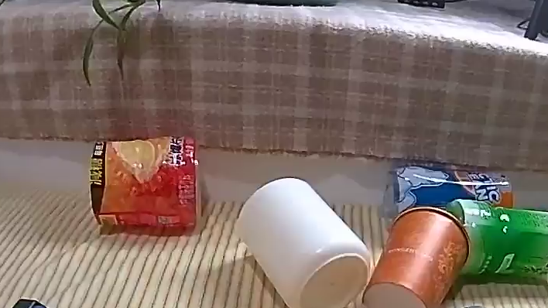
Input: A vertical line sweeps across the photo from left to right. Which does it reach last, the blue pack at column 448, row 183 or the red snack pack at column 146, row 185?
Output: The blue pack
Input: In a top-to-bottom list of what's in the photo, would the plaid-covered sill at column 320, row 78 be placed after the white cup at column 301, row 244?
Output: No
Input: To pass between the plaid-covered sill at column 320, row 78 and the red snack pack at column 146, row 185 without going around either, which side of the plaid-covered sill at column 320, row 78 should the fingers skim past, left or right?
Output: Left
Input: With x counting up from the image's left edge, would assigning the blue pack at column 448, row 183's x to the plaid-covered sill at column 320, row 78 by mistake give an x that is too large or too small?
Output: Too large
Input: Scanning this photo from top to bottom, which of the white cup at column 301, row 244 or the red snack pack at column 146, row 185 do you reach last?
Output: The white cup
